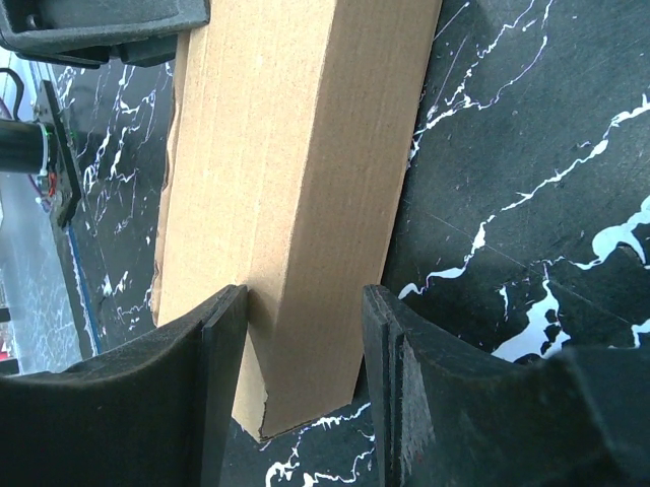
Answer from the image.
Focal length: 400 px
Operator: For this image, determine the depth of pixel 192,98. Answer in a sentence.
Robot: The estimated depth of pixel 192,98 from the camera is 17 cm.
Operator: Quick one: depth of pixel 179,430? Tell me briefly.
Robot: The depth at pixel 179,430 is 8 cm.
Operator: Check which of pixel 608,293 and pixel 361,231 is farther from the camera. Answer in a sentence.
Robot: When pixel 608,293 and pixel 361,231 are compared by camera distance, the farther is pixel 361,231.
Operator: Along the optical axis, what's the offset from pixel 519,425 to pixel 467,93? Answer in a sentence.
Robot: Pixel 467,93 is farther from the camera than pixel 519,425 by 10 cm.
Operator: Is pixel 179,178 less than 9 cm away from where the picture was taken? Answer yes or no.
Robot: no
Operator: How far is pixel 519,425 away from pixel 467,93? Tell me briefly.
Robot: Pixel 519,425 and pixel 467,93 sit about 13 cm from each other.
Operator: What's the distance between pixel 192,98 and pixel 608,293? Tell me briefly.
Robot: The distance from pixel 192,98 to pixel 608,293 is 17 cm.
